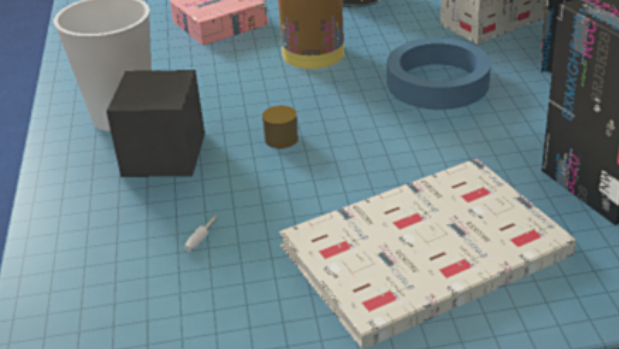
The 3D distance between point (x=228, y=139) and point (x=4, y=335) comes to two hundred sixty-five millimetres.
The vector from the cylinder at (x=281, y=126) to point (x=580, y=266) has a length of two hundred eighty-one millimetres.
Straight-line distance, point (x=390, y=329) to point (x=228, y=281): one hundred twenty-nine millimetres.
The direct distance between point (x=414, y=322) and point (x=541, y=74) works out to three hundred seventy millimetres.
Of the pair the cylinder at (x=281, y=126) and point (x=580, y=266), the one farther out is the cylinder at (x=281, y=126).
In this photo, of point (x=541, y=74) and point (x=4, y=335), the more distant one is point (x=541, y=74).
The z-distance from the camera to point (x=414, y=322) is five hundred ninety-seven millimetres.
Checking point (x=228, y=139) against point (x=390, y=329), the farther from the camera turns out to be point (x=228, y=139).
